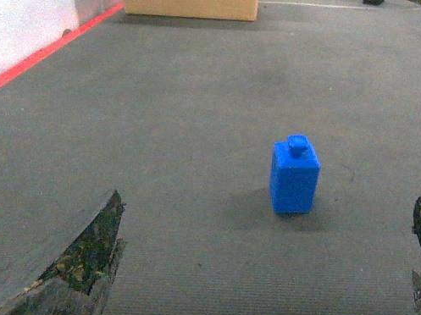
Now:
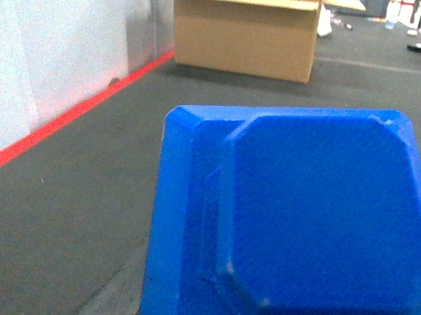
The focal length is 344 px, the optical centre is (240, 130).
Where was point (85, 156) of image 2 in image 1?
[58, 88]
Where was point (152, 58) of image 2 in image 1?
[99, 11]
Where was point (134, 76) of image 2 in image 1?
[86, 26]
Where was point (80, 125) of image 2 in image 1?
[45, 67]
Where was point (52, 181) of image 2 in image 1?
[32, 108]
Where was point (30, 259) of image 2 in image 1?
[34, 159]
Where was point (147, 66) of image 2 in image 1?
[96, 18]
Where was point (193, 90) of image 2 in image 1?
[148, 33]
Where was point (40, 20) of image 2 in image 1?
out of view
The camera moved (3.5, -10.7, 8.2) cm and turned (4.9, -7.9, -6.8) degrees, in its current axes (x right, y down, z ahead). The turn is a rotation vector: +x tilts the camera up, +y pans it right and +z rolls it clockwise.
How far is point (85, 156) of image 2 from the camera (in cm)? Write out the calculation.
Same point in image 1: (58, 88)
Lens distortion: small
Corrected for the turn = (58, 88) rotated by (-4.9, 7.9, 6.8) degrees = (120, 102)
Disparity in y = 102 - 156 = -54 px
Pixels from centre = 102 - 130 = -28 px
Depth = (focal length · move down - pixels from centre · move ahead) / disparity = (344 · (-10.7) - (-28) · 8.2) / (-54) = (-3680.8 - (-229.6)) / (-54) = -3451.2 / (-54) = 63.9 cm
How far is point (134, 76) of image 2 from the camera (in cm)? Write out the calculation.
Same point in image 1: (86, 26)
Lens distortion: small
Corrected for the turn = (86, 26) rotated by (-4.9, 7.9, 6.8) degrees = (153, 48)
Disparity in y = 48 - 76 = -28 px
Pixels from centre = 48 - 130 = -82 px
Depth = (focal length · move down - pixels from centre · move ahead) / disparity = (344 · (-10.7) - (-82) · 8.2) / (-28) = (-3680.8 - (-672.4)) / (-28) = -3008.4 / (-28) = 107.4 cm
